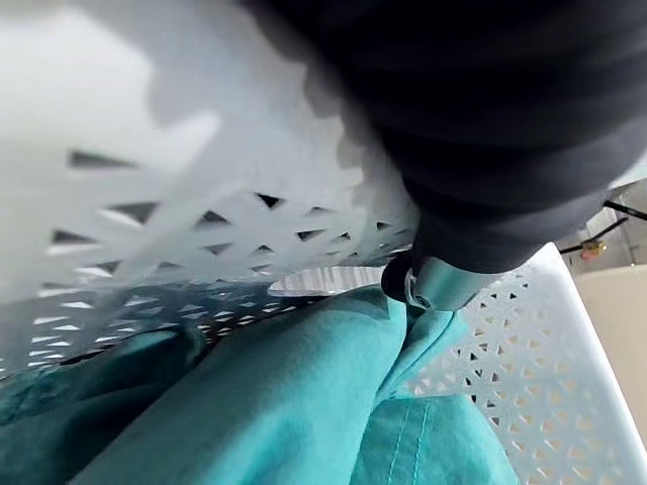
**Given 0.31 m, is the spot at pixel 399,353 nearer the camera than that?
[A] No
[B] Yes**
[B]

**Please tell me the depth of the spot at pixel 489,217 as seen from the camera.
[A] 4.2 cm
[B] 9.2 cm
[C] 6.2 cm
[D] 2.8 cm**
[C]

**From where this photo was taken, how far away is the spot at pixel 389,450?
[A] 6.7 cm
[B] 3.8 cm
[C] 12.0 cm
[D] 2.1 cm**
[C]

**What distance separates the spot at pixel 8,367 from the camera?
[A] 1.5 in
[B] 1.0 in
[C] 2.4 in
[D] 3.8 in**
[D]

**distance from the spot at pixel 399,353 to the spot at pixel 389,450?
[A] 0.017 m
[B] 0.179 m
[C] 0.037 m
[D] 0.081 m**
[C]

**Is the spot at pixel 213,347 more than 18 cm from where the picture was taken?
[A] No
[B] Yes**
[A]

